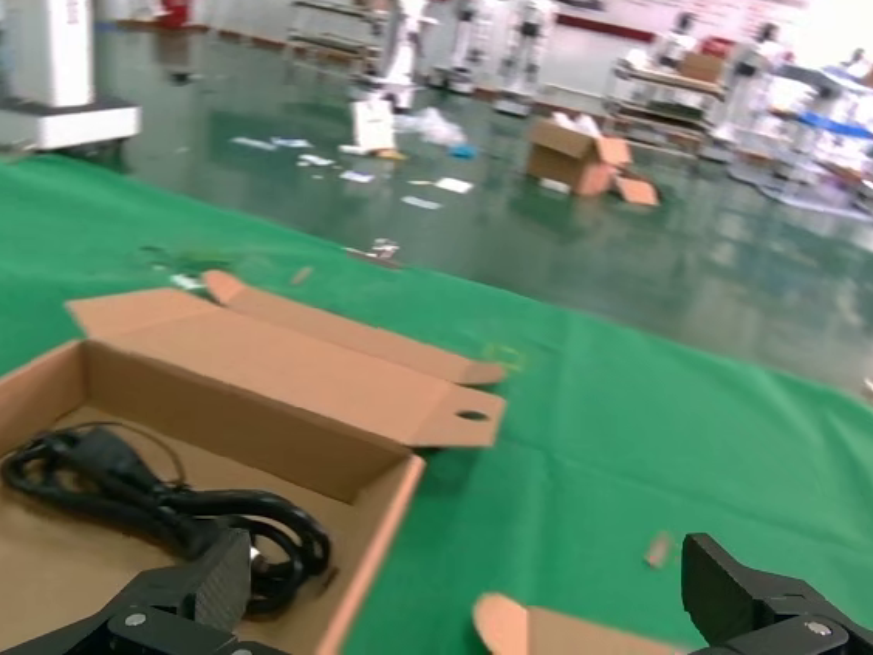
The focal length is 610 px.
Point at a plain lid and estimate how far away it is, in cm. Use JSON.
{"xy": [393, 403], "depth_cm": 43.7}
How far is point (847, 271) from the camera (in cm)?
389.9
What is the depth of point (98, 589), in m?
0.300
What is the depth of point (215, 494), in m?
0.324
